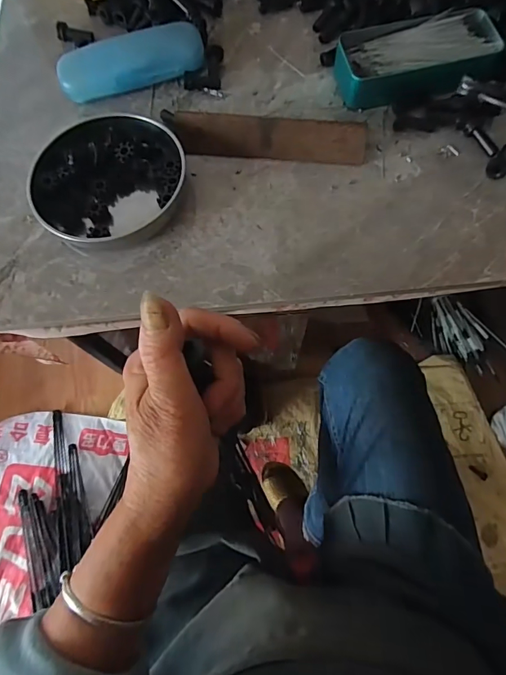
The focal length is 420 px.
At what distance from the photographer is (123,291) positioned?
372mm

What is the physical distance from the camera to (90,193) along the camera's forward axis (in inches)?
15.55

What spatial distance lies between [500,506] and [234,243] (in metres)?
1.019

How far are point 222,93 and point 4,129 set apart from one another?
23.5 cm

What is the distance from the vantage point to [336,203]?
15.34 inches

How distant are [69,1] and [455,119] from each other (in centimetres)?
47.0

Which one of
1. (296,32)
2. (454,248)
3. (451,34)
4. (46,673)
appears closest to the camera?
(46,673)

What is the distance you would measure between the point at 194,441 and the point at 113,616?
4.11 inches

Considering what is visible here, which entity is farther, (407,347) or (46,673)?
(407,347)

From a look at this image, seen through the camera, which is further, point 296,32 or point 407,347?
point 407,347

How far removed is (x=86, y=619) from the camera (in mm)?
238

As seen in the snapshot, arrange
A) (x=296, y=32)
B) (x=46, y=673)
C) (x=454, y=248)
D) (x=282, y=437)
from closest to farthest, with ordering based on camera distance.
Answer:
1. (x=46, y=673)
2. (x=454, y=248)
3. (x=296, y=32)
4. (x=282, y=437)

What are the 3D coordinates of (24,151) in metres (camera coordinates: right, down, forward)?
(-0.235, -0.191, 0.429)

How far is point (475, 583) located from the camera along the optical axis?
0.421 metres

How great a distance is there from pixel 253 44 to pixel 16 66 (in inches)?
10.61

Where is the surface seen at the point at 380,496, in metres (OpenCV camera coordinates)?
(0.141, 0.175, 0.478)

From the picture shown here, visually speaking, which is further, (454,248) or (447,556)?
(447,556)

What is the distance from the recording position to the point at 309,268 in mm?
369

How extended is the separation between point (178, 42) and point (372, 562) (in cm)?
58.2

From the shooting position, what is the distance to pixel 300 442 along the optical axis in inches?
43.04

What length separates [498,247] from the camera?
371 millimetres

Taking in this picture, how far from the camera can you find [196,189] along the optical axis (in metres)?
0.403

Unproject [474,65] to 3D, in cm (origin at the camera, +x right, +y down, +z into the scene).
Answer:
(21.9, -27.0, 40.7)
